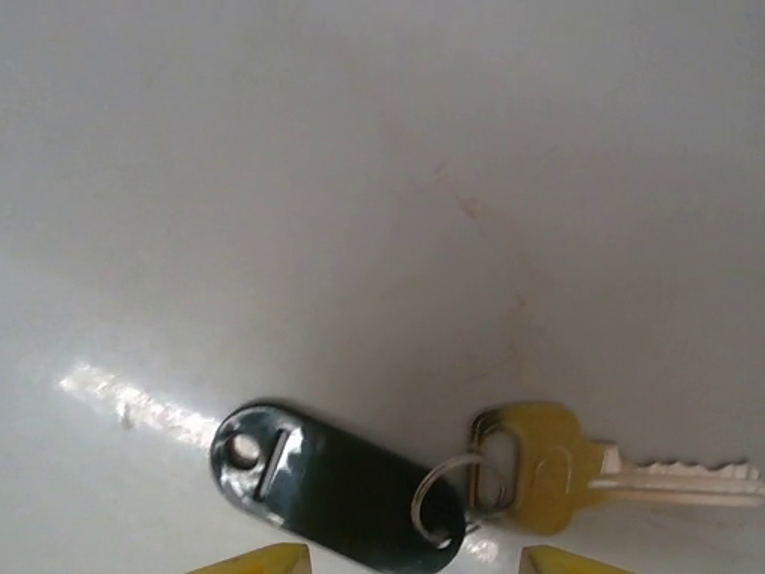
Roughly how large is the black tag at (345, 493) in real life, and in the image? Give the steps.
Actual size ≈ 4.9 cm
Opposite edges: (215, 435), (460, 545)
Apparent size = √((460 − 215)² + (545 − 435)²) = 269 px
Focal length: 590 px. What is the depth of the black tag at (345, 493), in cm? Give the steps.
Distance = focal length × actual size ÷ apparent size = 590 × 4.9 ÷ 269 = 10.7 cm
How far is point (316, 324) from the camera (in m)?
0.103
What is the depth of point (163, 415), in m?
0.109
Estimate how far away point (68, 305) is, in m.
0.105
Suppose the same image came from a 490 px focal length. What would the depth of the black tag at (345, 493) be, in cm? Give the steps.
Distance = focal length × actual size ÷ apparent size = 490 × 4.9 ÷ 269 = 8.9 cm
